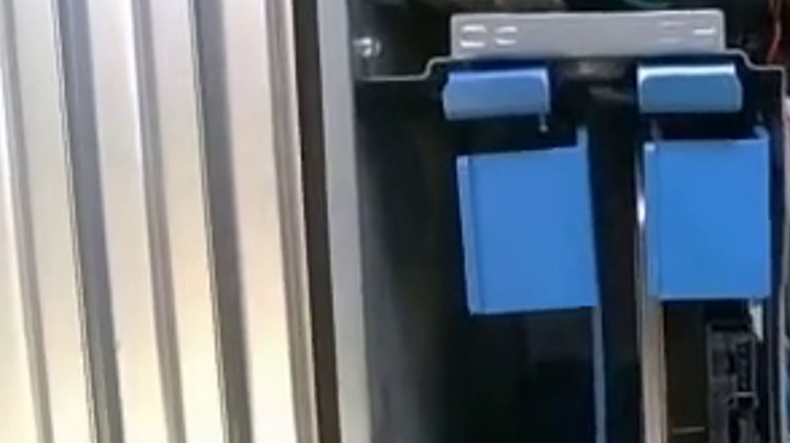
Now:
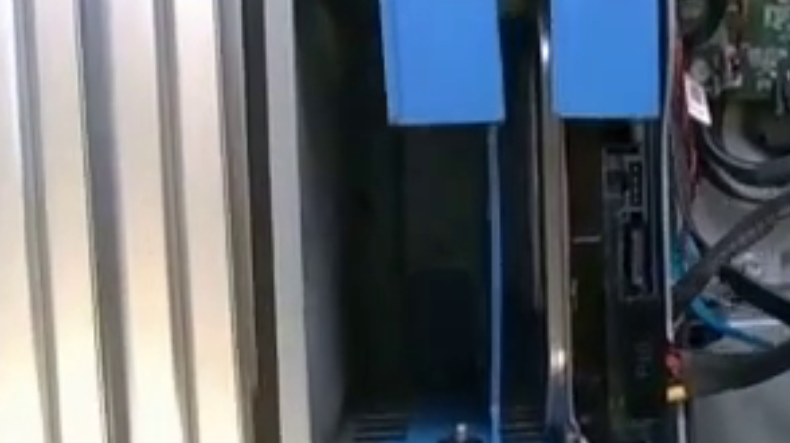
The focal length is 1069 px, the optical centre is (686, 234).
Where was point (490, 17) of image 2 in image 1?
[580, 187]
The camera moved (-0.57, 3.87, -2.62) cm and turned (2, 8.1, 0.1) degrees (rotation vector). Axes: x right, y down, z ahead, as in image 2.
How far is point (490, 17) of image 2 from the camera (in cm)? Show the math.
Match in image 1: (580, 187)
Lens distortion: small
Without the rotation = (580, 187) rotated by (-2, -8.1, -0.1) degrees = (424, 224)
Shift in y = 224 - 17 = 207 px
Pixels from centre = 224 - 234 = -10 px
Depth = (focal length * move down - pixels from centre * move ahead) / shift = (1069 * 3.87 - (-10) * (-2.62)) / 207 = (4137.03 - 26.2) / 207 = 4110.83 / 207 = 19.9 cm
